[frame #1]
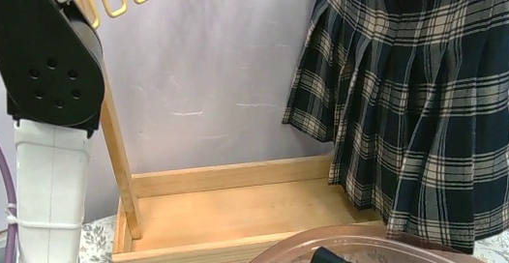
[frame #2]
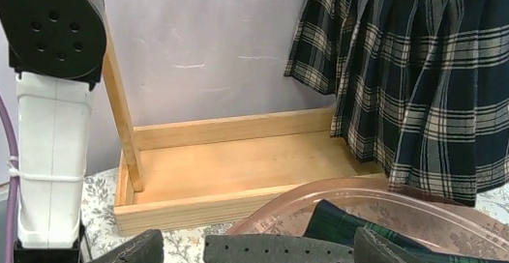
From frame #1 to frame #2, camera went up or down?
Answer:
down
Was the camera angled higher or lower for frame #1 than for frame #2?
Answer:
higher
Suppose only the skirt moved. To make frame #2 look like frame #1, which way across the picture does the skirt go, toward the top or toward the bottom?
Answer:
toward the bottom
